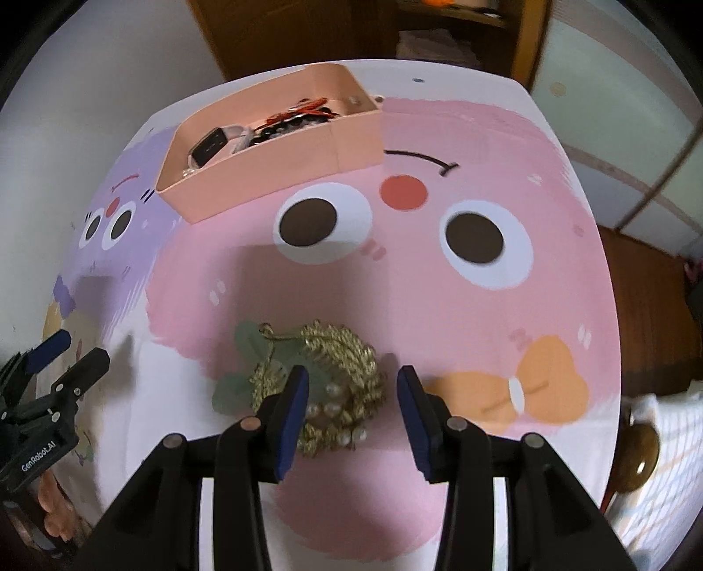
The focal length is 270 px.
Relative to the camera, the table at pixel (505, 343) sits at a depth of 13cm.
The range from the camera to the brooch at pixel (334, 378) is 14cm.
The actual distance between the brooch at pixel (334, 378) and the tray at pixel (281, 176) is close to 14cm.
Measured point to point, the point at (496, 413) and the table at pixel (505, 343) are 4cm apart.
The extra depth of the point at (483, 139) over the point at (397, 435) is 6cm.
